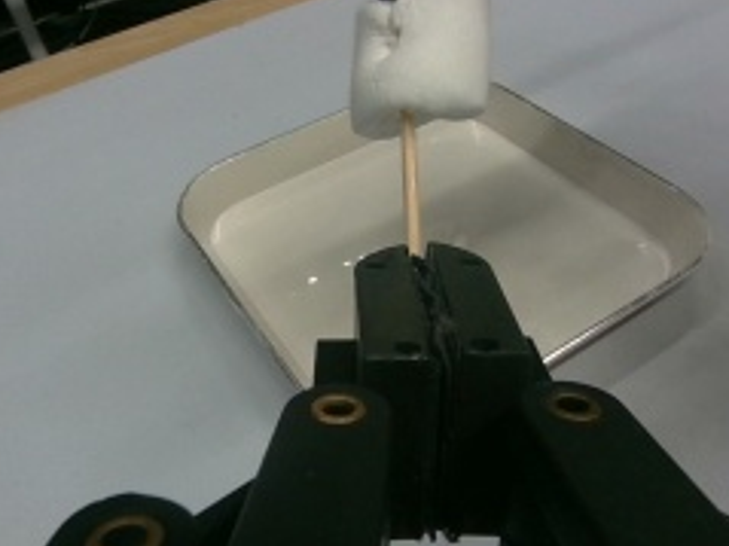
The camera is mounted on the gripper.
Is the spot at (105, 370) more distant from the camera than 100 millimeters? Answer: yes
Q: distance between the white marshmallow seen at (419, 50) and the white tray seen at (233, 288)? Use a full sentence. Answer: Measured in 3D, the distance from the white marshmallow seen at (419, 50) to the white tray seen at (233, 288) is 136 millimeters.
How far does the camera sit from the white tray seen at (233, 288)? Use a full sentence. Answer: In camera coordinates, the white tray seen at (233, 288) has a depth of 222 millimeters.
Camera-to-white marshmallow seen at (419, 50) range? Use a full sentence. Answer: The white marshmallow seen at (419, 50) lies at roughly 103 millimeters from the camera.
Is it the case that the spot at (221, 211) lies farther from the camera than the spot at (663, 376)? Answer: yes
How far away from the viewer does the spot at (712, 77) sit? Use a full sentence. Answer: The camera sees the spot at (712, 77) at a depth of 315 millimeters.
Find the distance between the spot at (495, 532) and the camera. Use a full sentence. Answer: Relative to the camera, the spot at (495, 532) sits at a depth of 83 millimeters.
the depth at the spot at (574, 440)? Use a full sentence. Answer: The scene depth at the spot at (574, 440) is 68 millimeters.
